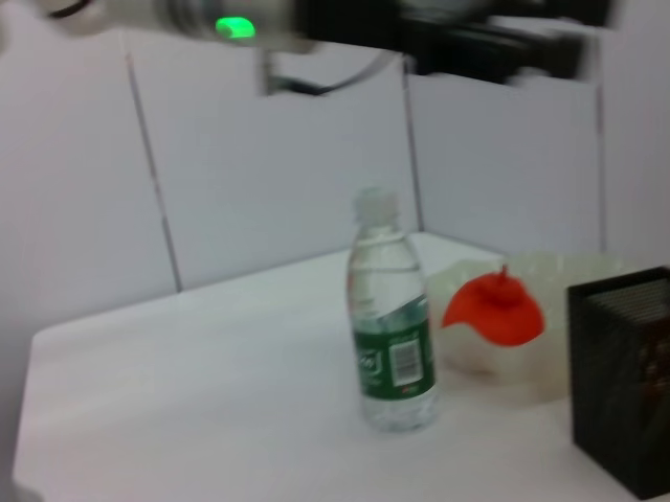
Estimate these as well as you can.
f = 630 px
The surface at x=609, y=452 has a depth from the camera of 38.4 centimetres.
The range from the camera to the surface at x=37, y=441 is 54.9 centimetres.
Looking through the camera, the surface at x=632, y=387 is about 35.0 centimetres away.
The distance between the camera and the surface at x=207, y=55 comes out to 88.5 centimetres.
Between the surface at x=498, y=357 and the surface at x=496, y=150, the greater distance from the camera belongs to the surface at x=496, y=150.
From where the picture was taken, the surface at x=533, y=302 is about 54.8 centimetres away.
